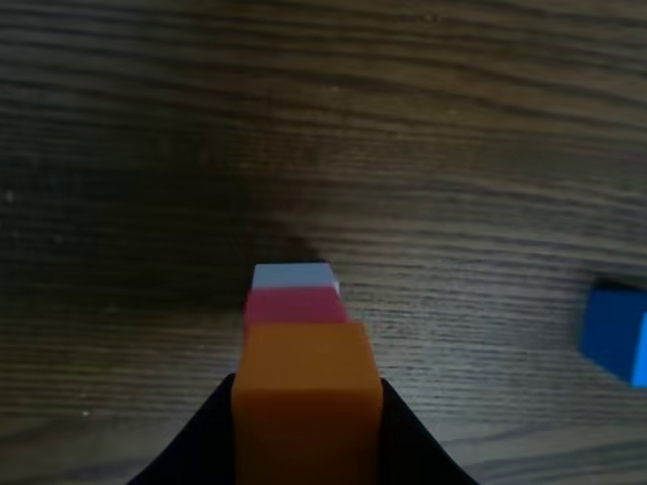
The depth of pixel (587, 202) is 16 cm.
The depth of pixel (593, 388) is 18 cm.
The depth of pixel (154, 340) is 15 cm.
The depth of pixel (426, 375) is 17 cm.
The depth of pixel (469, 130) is 16 cm.
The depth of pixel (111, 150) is 14 cm.
